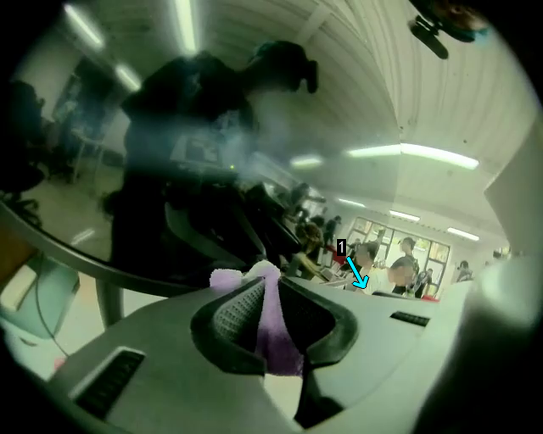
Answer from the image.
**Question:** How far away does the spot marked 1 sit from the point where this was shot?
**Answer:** 913 mm, roughly.

